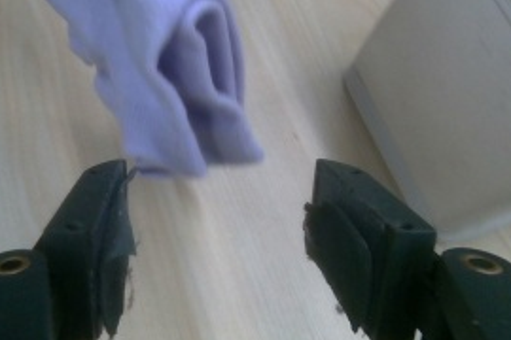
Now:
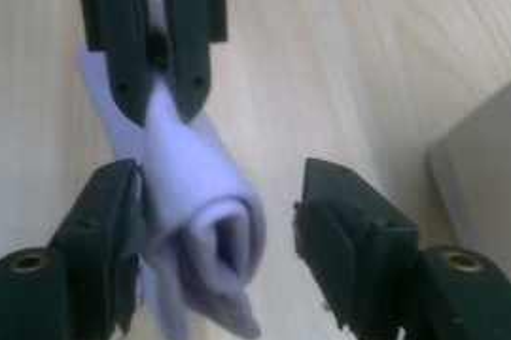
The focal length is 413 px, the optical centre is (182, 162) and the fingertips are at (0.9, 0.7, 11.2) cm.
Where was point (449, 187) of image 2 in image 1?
[369, 111]
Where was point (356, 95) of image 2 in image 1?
[274, 34]
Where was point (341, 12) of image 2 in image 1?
out of view
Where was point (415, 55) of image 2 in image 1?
out of view
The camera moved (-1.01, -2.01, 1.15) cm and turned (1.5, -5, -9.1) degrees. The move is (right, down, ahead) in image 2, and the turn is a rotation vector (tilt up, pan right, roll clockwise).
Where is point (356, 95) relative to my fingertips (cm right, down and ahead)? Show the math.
In image 1: (274, 34)
Lens distortion: small
With the camera's turn undone = (274, 34) rotated by (-1.5, 5, 9.1) degrees = (331, 62)
Disparity in y = 62 − 95 = -33 px
Pixels from centre = 62 − 162 = -100 px
Depth = (focal length × move down − pixels from centre × move ahead) ÷ disparity = (413 × (-2.01) − (-100) × 1.15) ÷ (-33) = (-830.13 − (-115)) ÷ (-33) = -715.13 ÷ (-33) = 21.7 cm
Right of the camera = (x − centre x) × depth ÷ focal length = (356 − 182) × 21.7 ÷ 413 = 9.1 cm
Down from the camera = (y − centre y) × depth ÷ focal length = (95 − 162) × 21.7 ÷ 413 = -3.5 cm
From the fingertips = (right, down, depth) − fingertips = (9.1, -3.5, 21.7) − (0.9, 0.7, 11.2) = (8.2, -4.2, 10.5) cm
Between the fingers? no
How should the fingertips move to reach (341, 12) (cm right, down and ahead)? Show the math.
In image 1: out of view, so can't triangulate
Depth ≈ 24.6 cm
Right of the camera = (x − centre x) × depth ÷ focal length = (341 − 182) × 24.6 ÷ 413 = 9.5 cm
Down from the camera = (y − centre y) × depth ÷ focal length = (12 − 162) × 24.6 ÷ 413 = -8.9 cm
From the fingertips = (right, down, depth) − fingertips = (9.5, -8.9, 24.6) − (0.9, 0.7, 11.2) = (8.6, -9.6, 13.4) cm
Between the fingers? no
